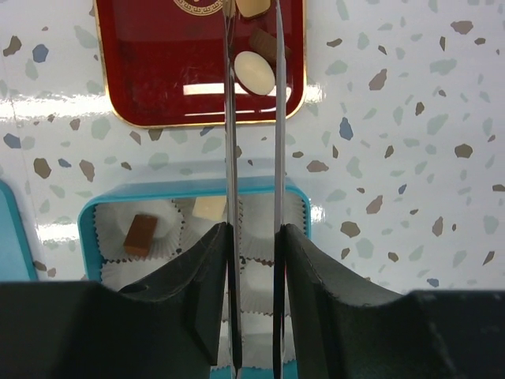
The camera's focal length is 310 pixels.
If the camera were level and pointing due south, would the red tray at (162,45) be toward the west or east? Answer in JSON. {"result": "east"}
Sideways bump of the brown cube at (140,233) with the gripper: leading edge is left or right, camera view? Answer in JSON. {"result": "left"}
